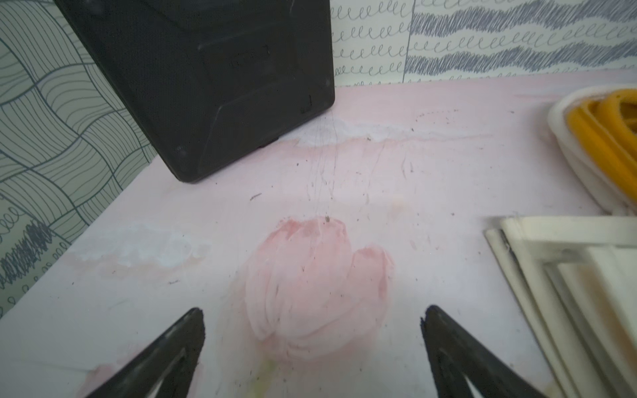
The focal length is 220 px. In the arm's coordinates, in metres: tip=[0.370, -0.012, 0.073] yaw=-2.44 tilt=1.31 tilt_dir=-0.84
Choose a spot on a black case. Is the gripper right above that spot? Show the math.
Black case: pixel (217, 71)
Spot straight below the gripper: (325, 360)
Gap right in the picture ≈ -0.086 m
Gap up in the picture ≈ 0.191 m
Picture right, in the arm's axes = (cos(yaw), sin(yaw)) = (cos(-2.44), sin(-2.44)) = (-0.764, -0.645)
Picture up, in the arm's axes = (-sin(yaw), cos(yaw)) = (0.645, -0.764)
Move = gap right * picture right + gap up * picture up = -0.086 * (-0.764, -0.645) + 0.191 * (0.645, -0.764) = (0.189, -0.090) m
Goal = tip + move = (0.370, -0.012) + (0.189, -0.090) = (0.559, -0.102) m
Distance to move = sqrt(0.189^2 + (-0.090)^2) = 0.209 m
Lined up (within 0.02 m)? 0.209 >= 0.02, so no
